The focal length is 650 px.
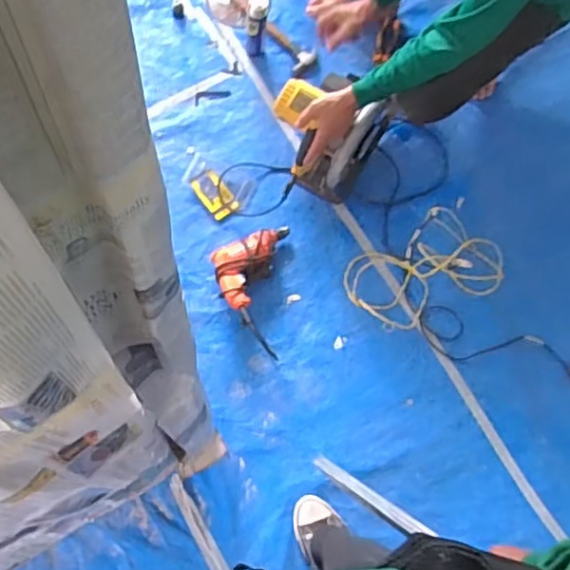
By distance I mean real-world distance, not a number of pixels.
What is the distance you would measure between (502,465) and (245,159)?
93.5 centimetres

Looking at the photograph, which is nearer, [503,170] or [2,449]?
[2,449]

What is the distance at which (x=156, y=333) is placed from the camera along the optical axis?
1.984 ft

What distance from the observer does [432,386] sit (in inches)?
57.88

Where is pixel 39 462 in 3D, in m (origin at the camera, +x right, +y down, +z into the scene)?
(-0.257, 0.185, 0.639)

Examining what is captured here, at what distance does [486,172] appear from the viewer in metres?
1.70

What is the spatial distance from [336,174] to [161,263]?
1.04m

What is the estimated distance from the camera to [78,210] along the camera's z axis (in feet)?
1.33

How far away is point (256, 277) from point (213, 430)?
375mm

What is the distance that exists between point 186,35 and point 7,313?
1.51m

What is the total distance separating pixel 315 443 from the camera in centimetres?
140.4

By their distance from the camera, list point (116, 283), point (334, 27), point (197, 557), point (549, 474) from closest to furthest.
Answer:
point (116, 283)
point (197, 557)
point (549, 474)
point (334, 27)

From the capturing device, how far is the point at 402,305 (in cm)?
154.0

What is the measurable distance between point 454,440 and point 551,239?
56.0 centimetres

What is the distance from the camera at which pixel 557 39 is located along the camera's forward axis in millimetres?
1840

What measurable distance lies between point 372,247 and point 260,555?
2.481 ft

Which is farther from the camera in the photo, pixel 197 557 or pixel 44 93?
pixel 197 557

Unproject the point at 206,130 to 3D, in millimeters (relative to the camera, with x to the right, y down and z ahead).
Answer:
(-199, -377, 1635)

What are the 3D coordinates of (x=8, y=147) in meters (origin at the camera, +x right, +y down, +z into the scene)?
(-0.140, -0.068, 0.322)

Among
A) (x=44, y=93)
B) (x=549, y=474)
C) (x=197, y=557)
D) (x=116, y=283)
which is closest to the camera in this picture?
(x=44, y=93)

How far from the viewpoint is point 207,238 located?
155.7 centimetres

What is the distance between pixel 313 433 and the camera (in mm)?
1412

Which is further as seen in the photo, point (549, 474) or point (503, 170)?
point (503, 170)
